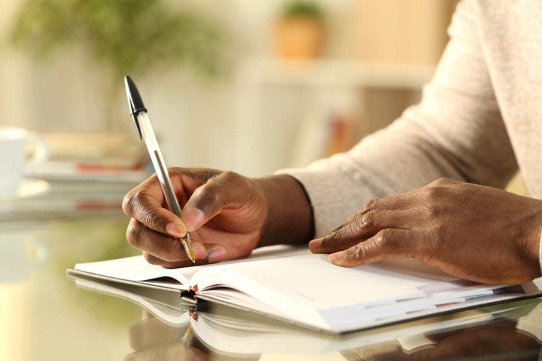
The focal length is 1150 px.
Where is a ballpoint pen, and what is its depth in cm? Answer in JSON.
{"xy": [155, 154], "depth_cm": 84.0}
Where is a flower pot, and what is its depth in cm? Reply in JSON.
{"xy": [299, 37], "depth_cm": 272.4}
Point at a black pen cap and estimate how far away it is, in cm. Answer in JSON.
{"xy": [134, 102], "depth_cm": 85.0}
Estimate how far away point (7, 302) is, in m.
0.808
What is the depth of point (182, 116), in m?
3.074
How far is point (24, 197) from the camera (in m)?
1.181
